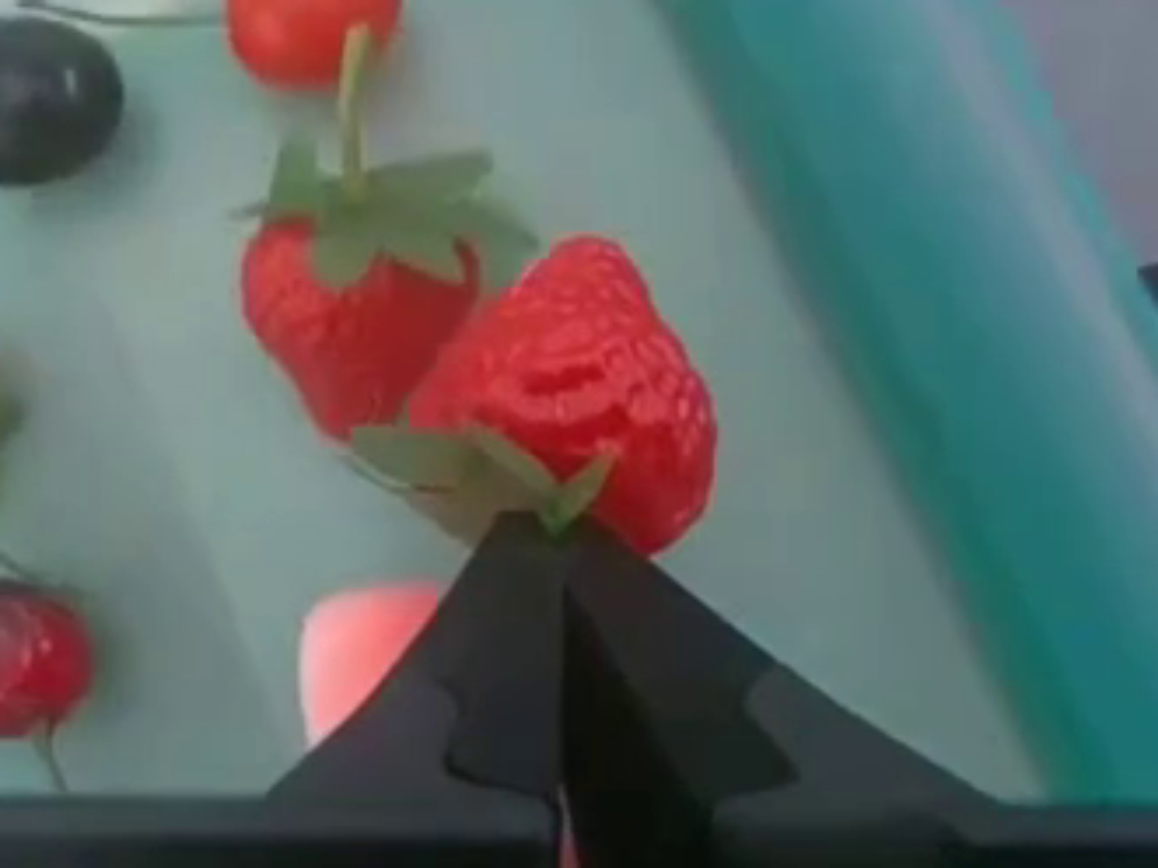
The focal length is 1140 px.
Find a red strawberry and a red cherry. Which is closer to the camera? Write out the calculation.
Red strawberry: pixel (565, 393), depth ≈ 10.7 cm
Red cherry: pixel (5, 656), depth ≈ 15.8 cm
Compare the depths: 10.7 < 15.8
Closer: red strawberry
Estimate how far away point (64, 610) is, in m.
0.165
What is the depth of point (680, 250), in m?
0.168
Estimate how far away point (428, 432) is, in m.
0.110
